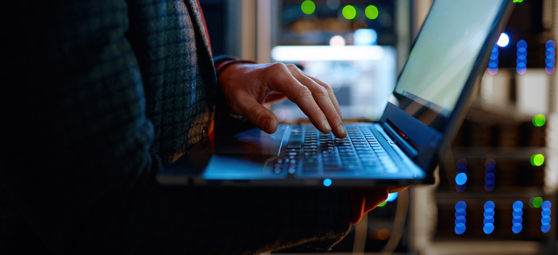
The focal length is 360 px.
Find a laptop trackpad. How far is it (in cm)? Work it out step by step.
Location: (242, 143)
Edge pixels: (201, 151), (279, 138)
Span in the image = √((279 − 201)² + (151 − 138)²) = 79 px
True span ≈ 9.2 cm
Distance = focal length × true span / span in the image = 360 × 9.2 / 79 = 41.9 cm
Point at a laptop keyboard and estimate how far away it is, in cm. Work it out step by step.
Location: (334, 153)
Edge pixels: (284, 152), (390, 158)
Span in the image = √((390 − 284)² + (158 − 152)²) = 106 px
True span ≈ 10.7 cm
Distance = focal length × true span / span in the image = 360 × 10.7 / 106 = 36.3 cm
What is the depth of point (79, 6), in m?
0.273
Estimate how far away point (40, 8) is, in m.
0.269
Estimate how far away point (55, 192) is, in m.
0.276
